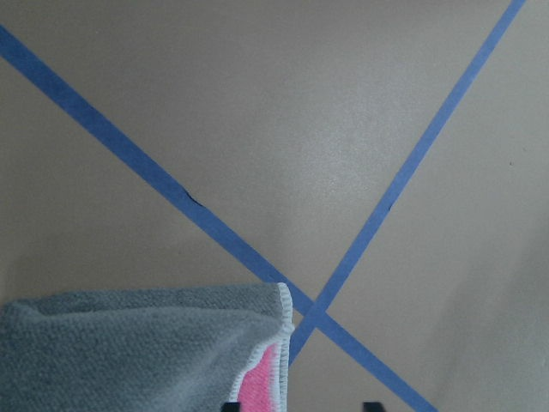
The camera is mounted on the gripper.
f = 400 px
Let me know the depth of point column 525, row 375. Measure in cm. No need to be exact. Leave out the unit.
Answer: 31
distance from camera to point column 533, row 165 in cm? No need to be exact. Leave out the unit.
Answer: 32
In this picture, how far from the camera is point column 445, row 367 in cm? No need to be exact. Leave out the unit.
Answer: 27
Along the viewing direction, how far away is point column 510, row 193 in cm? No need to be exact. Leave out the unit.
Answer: 31
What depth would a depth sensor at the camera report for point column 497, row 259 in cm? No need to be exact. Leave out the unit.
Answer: 30
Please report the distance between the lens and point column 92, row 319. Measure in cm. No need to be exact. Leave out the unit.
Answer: 17
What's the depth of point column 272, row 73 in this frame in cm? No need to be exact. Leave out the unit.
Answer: 23
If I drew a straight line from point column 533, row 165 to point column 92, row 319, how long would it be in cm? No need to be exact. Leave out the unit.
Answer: 33
